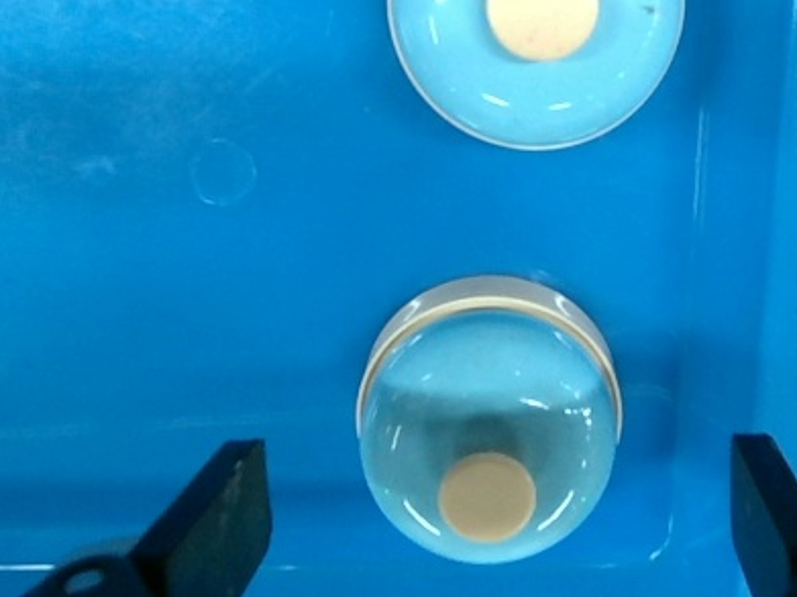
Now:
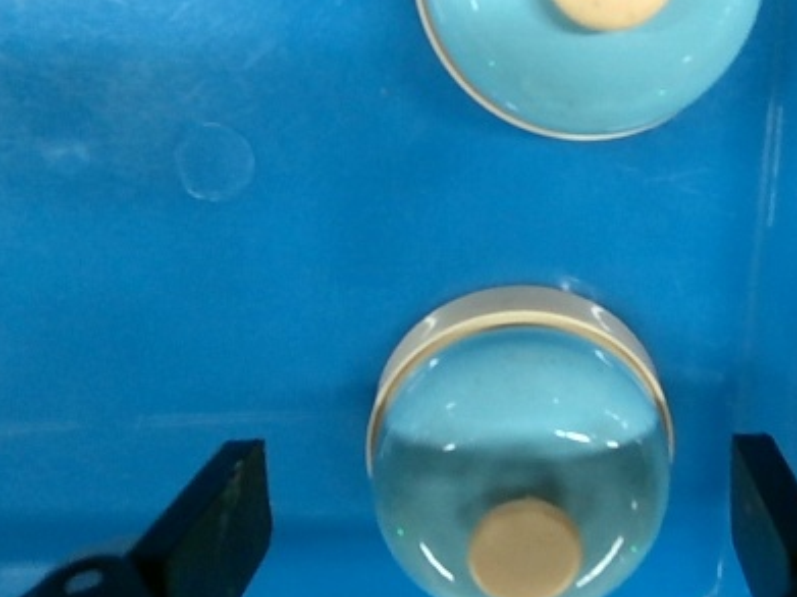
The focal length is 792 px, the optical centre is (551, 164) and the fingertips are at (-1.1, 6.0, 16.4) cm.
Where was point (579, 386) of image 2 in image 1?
[537, 359]
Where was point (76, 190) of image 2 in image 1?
[104, 198]
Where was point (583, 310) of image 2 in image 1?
[544, 297]
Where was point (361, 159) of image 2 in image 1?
[350, 167]
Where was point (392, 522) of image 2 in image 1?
[377, 475]
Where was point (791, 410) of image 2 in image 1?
[724, 380]
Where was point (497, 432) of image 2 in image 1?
[465, 398]
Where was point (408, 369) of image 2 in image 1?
[391, 347]
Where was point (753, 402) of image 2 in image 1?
[693, 374]
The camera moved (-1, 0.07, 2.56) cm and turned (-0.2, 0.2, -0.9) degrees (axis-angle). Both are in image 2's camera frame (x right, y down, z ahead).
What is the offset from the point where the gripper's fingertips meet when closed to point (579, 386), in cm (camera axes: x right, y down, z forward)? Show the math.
In image 1: (537, 359)
Lens distortion: small
With the camera's turn undone = (537, 359) rotated by (0.2, -0.2, 0.9) degrees = (531, 356)
Disparity in x = 531 - 579 = -48 px
Pixels from centre = 531 - 551 = -20 px
Depth = (focal length × move right - pixels from centre × move ahead) / disparity = (792 × (-1) - (-20) × 2.56) / (-48) = (-792 - (-51.2)) / (-48) = -740.8 / (-48) = 15.4 cm
Right of the camera = (x - centre x) × depth / focal length = (579 - 551) × 15.4 / 792 = 0.5 cm
Down from the camera = (y - centre y) × depth / focal length = (386 - 164) × 15.4 / 792 = 4.3 cm
From the fingertips = (right, down, depth) - fingertips = (0.5, 4.3, 15.4) - (-1.1, 6.0, 16.4) = (1.6, -1.7, -1.0) cm
Would closing now pinch that exact spot? maybe
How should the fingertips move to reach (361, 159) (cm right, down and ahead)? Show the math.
In image 1: (350, 167)
Lens distortion: small, but the shift is too small to rely on once the turn is undone
Depth ≈ 16.2 cm
Right of the camera = (x - centre x) × depth / focal length = (361 - 551) × 16.2 / 792 = -3.9 cm
Down from the camera = (y - centre y) × depth / focal length = (159 - 164) × 16.2 / 792 = -0.1 cm
From the fingertips = (right, down, depth) - fingertips = (-3.9, -0.1, 16.2) - (-1.1, 6.0, 16.4) = (-2.8, -6.1, -0.2) cm
Would closing now pinch that exact spot? no
